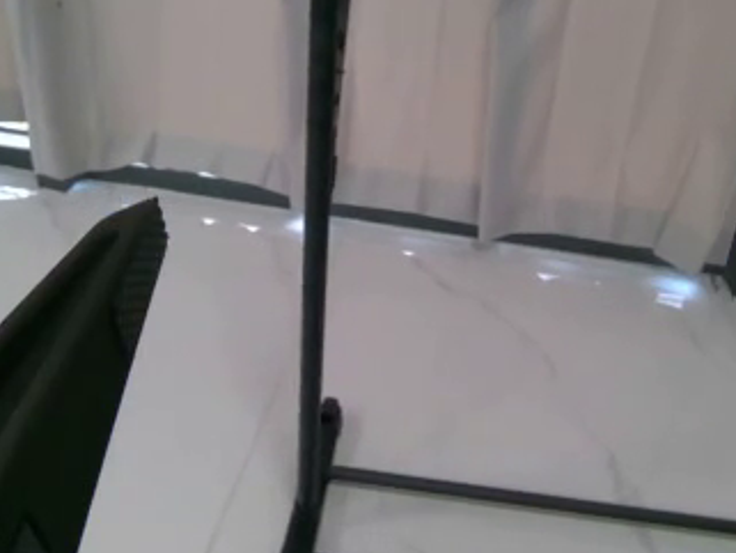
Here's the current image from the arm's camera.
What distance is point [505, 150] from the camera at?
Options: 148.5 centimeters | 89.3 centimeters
148.5 centimeters
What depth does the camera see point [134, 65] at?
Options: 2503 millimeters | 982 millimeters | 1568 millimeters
1568 millimeters
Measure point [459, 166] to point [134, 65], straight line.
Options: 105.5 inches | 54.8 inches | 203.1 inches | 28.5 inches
28.5 inches
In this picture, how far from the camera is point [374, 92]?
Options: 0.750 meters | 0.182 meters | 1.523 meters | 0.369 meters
1.523 meters
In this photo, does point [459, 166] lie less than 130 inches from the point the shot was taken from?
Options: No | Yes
Yes
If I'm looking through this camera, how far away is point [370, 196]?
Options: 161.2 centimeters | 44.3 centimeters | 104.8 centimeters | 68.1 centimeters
161.2 centimeters
